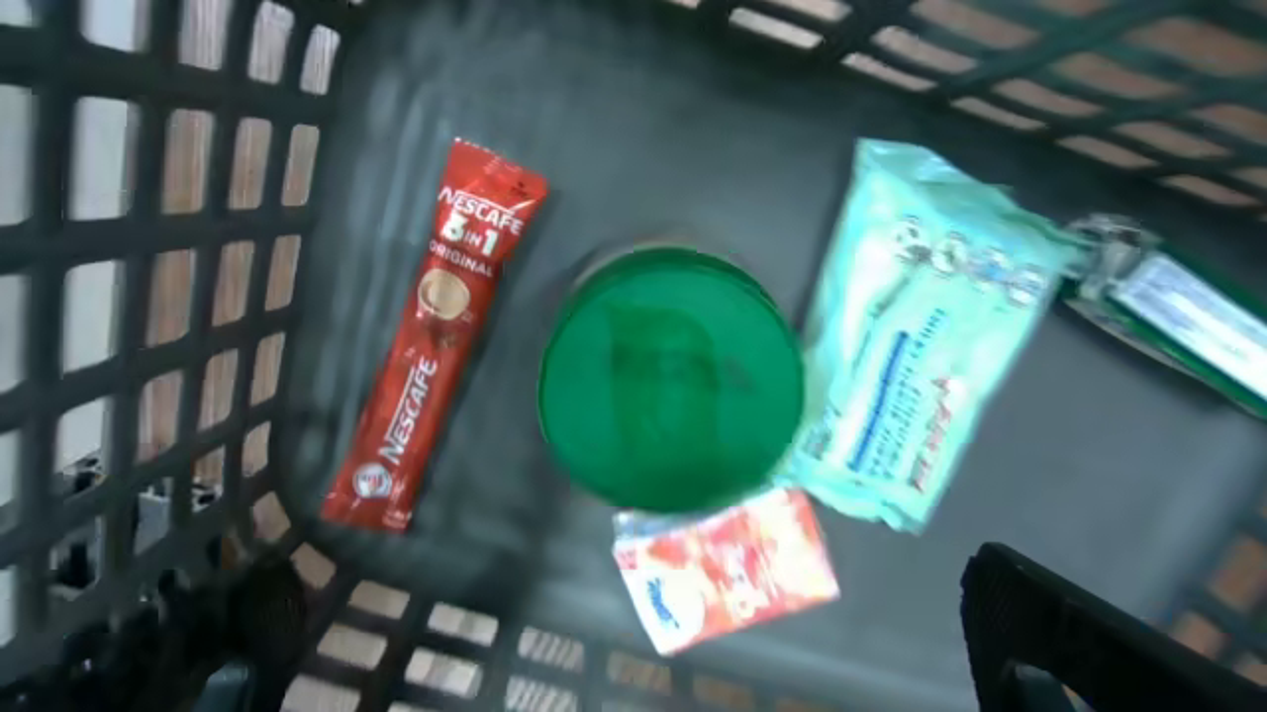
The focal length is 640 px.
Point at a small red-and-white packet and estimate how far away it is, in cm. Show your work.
Pixel: (723, 570)
Opposite edges: (627, 590), (818, 525)
Apparent size = sqrt((818 - 627)^2 + (590 - 525)^2) = 202 px
Actual size ≈ 7.9 cm
Depth = focal length * actual size / apparent size = 640 * 7.9 / 202 = 25.0 cm
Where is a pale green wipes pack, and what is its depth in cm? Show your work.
Pixel: (917, 355)
Opposite edges: (813, 496), (979, 183)
Apparent size = sqrt((979 - 813)^2 + (496 - 183)^2) = 354 px
Actual size ≈ 12.5 cm
Depth = focal length * actual size / apparent size = 640 * 12.5 / 354 = 22.6 cm
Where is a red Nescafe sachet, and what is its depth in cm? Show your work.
Pixel: (432, 325)
Opposite edges: (369, 529), (502, 159)
Apparent size = sqrt((502 - 369)^2 + (529 - 159)^2) = 393 px
Actual size ≈ 15.6 cm
Depth = focal length * actual size / apparent size = 640 * 15.6 / 393 = 25.4 cm
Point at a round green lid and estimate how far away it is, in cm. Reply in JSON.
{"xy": [672, 376], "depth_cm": 16.6}
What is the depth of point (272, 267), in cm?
21.7
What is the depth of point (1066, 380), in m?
0.250
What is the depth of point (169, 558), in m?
0.201
